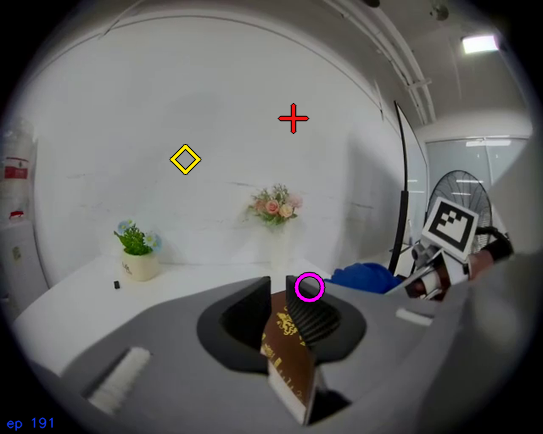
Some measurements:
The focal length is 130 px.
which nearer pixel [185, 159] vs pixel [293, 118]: Pixel [185, 159].
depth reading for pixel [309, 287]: 84 millimetres.
